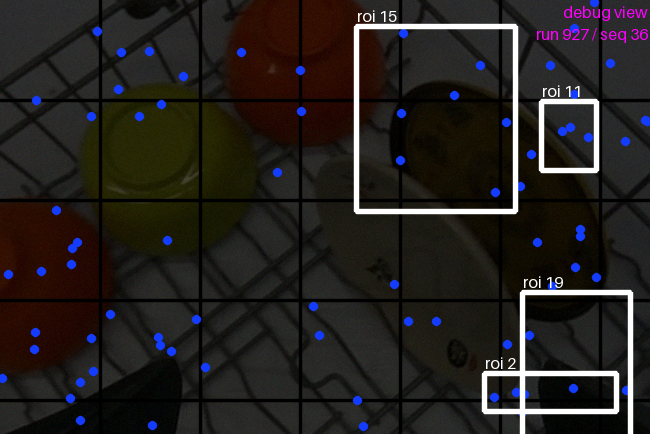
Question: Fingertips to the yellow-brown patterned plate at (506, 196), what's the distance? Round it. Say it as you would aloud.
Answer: Twenty-one centimetres

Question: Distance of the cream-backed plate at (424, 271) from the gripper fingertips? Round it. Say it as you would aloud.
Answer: Twenty centimetres

